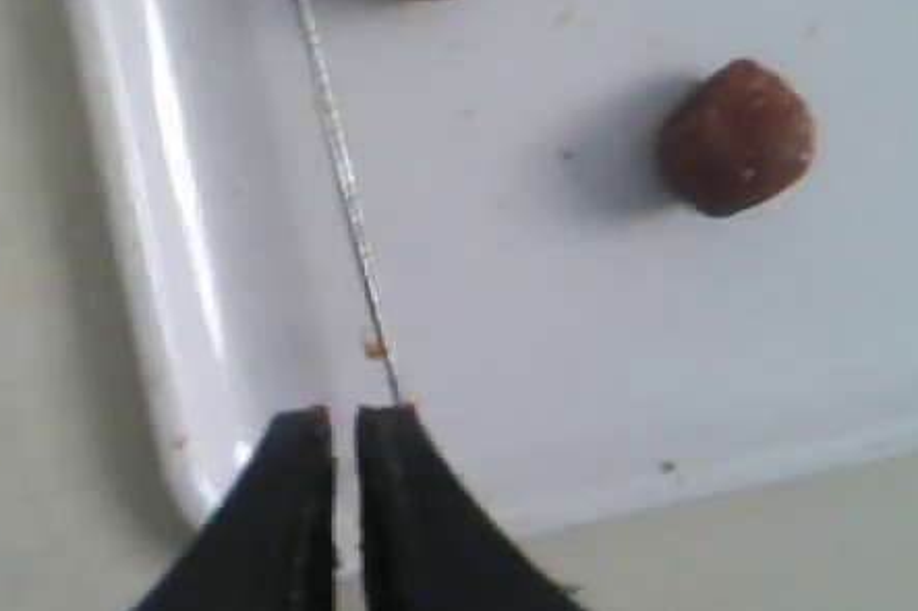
Query: Is the tray at (614, 351) positioned on the left of my jaws? Format: JSON
Result: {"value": false}
Query: To bring the tray at (614, 351) to the thin metal skewer at (328, 112), is the motion to the right or to the left in the image? Format: JSON
Result: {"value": "left"}
Query: Would the fingertips stop short of the thin metal skewer at (328, 112) with the gripper advancing 6.5 cm? Format: JSON
Result: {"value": true}
Query: Within the camera frame, is the thin metal skewer at (328, 112) situated up or down from the tray at (614, 351)? Format: JSON
Result: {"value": "up"}
